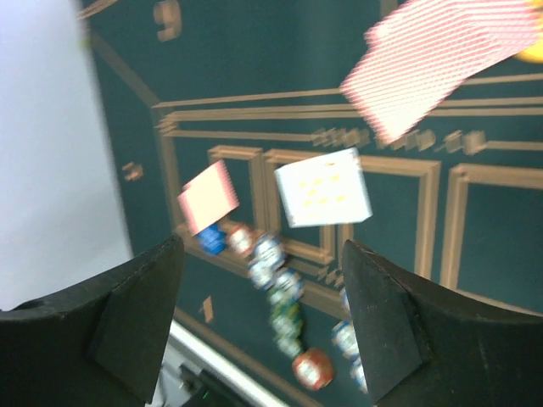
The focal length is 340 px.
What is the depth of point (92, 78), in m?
0.611
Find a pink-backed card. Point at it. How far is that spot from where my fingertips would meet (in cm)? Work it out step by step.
Where the fingertips would meet: at (263, 244), depth ≈ 14.9 cm
Pink-backed card: at (208, 198), depth ≈ 45.2 cm
Forward = object depth - fingertip depth = 45.2 - 14.9 = 30.3 cm
Right of the fingertips ≈ -8.0 cm
Down from the fingertips ≈ -2.3 cm
Straight-line distance = √(forward² + right² + down²) = √(30.3² + (-8.0)² + (-2.3)²) = 31.4 cm
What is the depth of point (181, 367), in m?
0.673
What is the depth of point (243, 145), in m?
0.379
